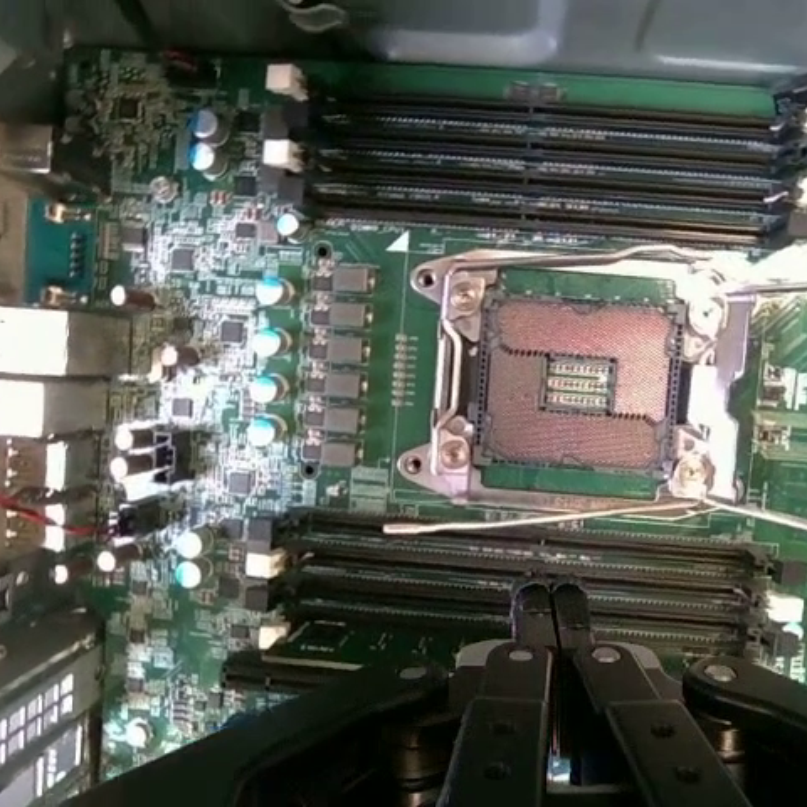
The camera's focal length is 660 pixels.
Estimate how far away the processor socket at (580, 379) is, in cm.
19.1
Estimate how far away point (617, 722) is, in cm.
8.6
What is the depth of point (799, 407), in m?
0.20
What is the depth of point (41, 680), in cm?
18.2
